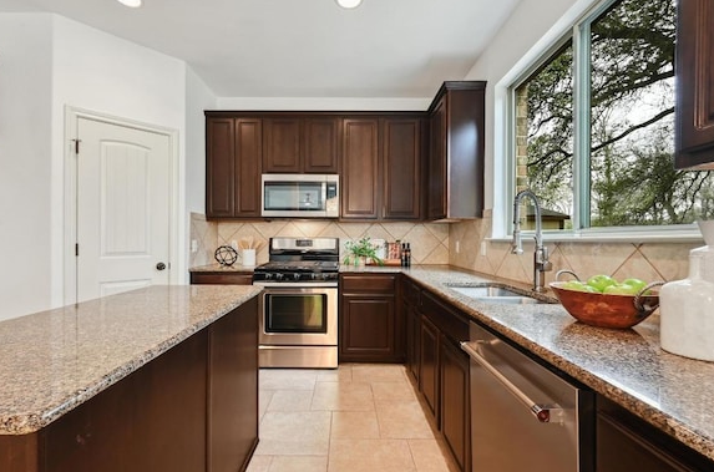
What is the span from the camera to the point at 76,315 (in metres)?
1.17

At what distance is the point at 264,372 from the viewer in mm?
3069

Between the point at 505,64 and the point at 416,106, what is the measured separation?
4.47ft

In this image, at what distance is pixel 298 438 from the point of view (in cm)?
207

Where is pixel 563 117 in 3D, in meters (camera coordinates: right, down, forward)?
(1.21, -0.69, 2.13)

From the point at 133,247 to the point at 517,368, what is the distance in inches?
113

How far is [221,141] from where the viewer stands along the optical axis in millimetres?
3585

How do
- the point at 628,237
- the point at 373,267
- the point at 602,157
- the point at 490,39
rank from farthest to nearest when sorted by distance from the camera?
the point at 373,267, the point at 490,39, the point at 602,157, the point at 628,237

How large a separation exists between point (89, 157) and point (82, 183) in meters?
0.20

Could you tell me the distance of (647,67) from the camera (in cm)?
151

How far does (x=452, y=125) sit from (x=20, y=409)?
118 inches

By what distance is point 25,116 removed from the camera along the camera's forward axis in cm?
240

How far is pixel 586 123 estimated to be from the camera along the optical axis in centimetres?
188

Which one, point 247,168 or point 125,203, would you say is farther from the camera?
point 247,168

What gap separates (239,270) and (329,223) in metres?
1.13

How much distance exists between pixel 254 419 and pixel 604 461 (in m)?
1.74

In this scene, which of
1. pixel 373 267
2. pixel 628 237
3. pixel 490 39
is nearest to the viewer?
pixel 628 237

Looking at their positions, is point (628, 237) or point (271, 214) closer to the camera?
point (628, 237)

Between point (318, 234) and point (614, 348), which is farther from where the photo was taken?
point (318, 234)

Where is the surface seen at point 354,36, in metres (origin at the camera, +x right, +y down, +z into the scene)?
(-0.03, -1.50, 2.67)

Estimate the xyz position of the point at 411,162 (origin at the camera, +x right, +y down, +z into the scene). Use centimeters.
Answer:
(55, -75, 364)

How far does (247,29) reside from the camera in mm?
2589

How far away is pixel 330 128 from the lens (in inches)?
142
